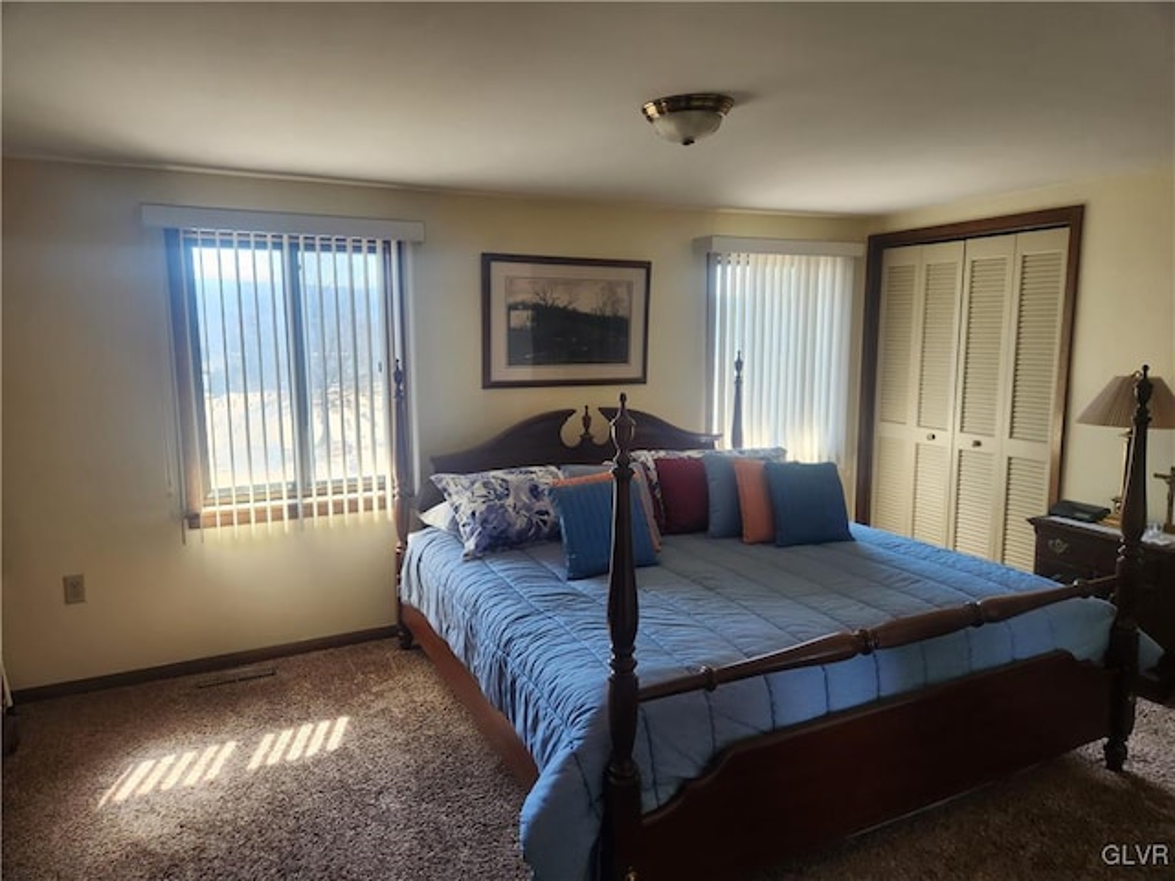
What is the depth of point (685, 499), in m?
3.439
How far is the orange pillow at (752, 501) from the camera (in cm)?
326.8
